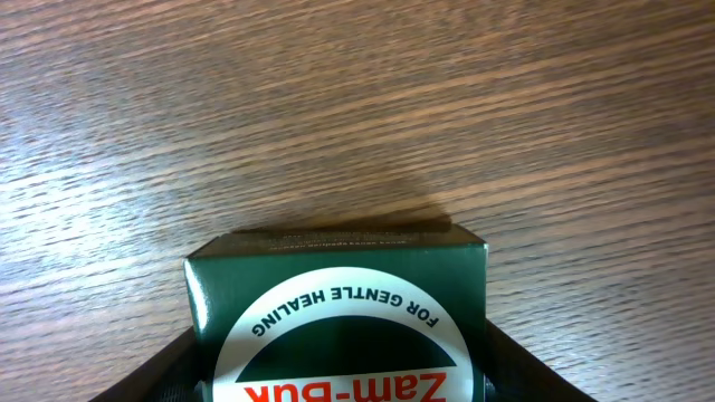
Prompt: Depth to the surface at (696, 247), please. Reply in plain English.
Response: Approximately 0.103 metres.

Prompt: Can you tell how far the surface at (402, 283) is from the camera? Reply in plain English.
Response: Approximately 0.073 metres.

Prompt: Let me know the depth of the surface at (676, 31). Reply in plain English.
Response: Somewhere near 0.096 metres.

